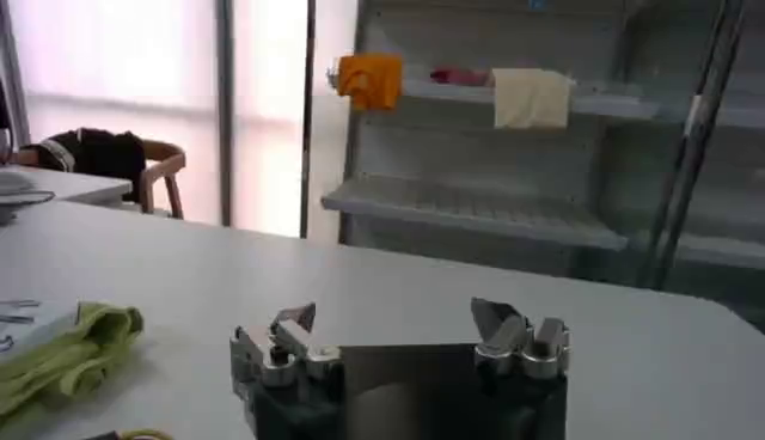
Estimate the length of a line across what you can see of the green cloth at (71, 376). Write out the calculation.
Actual span: about 5.2 cm
Endpoints: (46, 343), (85, 394)
Apparent span = sqrt((85 - 46)^2 + (394 - 343)^2) = 64 px
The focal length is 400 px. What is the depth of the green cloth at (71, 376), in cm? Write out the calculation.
Distance = focal length * actual span / apparent span = 400 * 5.2 / 64 = 32.5 cm
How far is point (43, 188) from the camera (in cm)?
84.1
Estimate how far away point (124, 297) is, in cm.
45.4
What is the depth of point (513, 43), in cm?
137.4
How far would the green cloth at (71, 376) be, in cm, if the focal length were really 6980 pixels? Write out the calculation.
Distance = focal length * actual span / apparent span = 6980 * 5.2 / 64 = 567.1 cm
